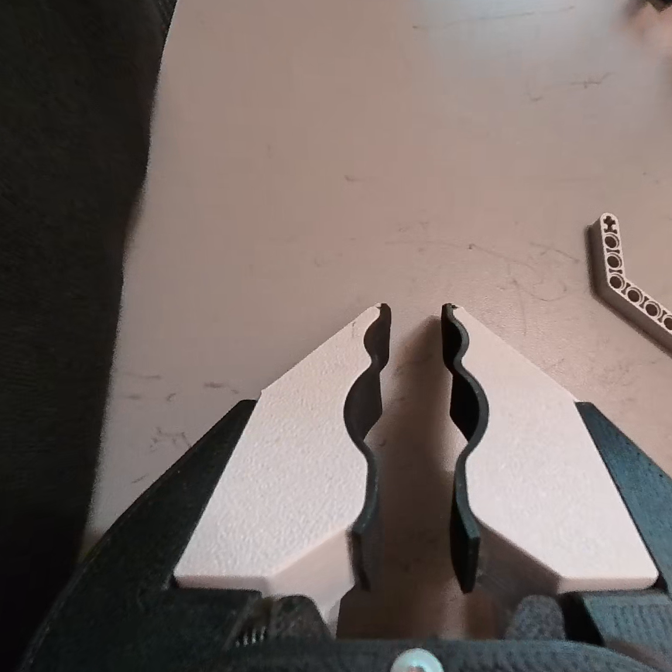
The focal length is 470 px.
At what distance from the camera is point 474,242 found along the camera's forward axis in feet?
0.543

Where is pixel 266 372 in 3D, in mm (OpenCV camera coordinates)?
(-19, 11, 150)

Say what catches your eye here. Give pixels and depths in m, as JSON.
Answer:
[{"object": "grey angled beam", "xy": [640, 298], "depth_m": 0.153}]

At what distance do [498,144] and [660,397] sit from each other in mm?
113

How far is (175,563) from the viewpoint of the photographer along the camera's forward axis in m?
0.069

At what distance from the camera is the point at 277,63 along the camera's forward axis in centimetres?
18.6

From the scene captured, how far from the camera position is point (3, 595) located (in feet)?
0.383

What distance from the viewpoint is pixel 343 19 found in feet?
0.637

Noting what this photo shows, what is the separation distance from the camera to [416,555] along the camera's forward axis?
0.133 meters

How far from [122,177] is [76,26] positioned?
0.120 feet

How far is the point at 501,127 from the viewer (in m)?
0.181

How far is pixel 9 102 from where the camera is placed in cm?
11.2

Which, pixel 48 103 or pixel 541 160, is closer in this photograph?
pixel 48 103

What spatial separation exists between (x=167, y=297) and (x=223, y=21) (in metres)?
0.112

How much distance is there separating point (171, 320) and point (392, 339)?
0.223 feet

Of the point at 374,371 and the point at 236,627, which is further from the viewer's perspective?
the point at 374,371

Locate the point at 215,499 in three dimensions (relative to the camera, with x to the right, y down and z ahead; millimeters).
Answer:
(-18, 25, 77)
